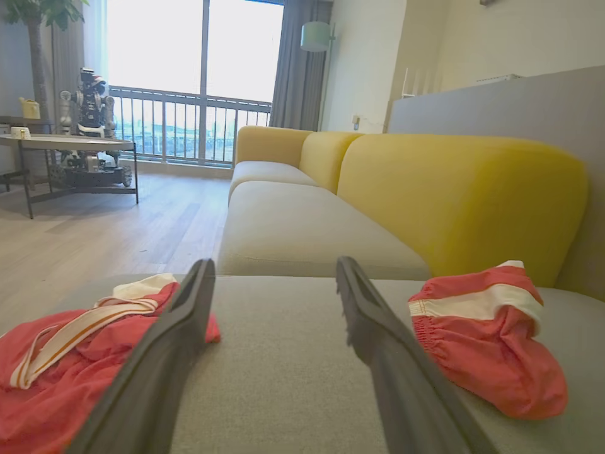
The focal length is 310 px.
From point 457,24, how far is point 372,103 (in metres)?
0.626

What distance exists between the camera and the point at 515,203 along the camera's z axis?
2.541 ft

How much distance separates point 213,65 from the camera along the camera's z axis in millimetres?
3746

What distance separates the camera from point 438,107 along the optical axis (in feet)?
4.983

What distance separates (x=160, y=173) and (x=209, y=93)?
117.9 cm

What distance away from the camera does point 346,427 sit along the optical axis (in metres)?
0.278

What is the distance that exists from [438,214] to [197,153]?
365.9 cm

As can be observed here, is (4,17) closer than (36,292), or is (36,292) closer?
(36,292)

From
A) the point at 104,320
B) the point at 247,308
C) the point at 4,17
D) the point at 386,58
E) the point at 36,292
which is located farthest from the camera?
the point at 4,17

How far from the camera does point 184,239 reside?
67.79 inches

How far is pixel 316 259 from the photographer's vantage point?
784 millimetres

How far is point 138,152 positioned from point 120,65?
1.028m

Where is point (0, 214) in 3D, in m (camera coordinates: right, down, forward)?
(-1.878, -0.086, 1.708)

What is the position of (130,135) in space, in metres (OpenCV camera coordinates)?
(-2.181, -1.168, 3.770)

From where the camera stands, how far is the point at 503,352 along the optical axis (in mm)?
335

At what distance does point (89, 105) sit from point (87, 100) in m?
0.042

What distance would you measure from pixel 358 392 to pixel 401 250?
25.54 inches

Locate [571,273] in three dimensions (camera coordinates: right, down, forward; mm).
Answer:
(703, 122, 842)

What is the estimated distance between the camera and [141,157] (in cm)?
384.4

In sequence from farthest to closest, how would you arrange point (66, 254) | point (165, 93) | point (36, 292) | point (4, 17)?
point (165, 93)
point (4, 17)
point (66, 254)
point (36, 292)

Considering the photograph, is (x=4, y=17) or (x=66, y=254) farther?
(x=4, y=17)

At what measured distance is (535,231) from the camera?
800mm
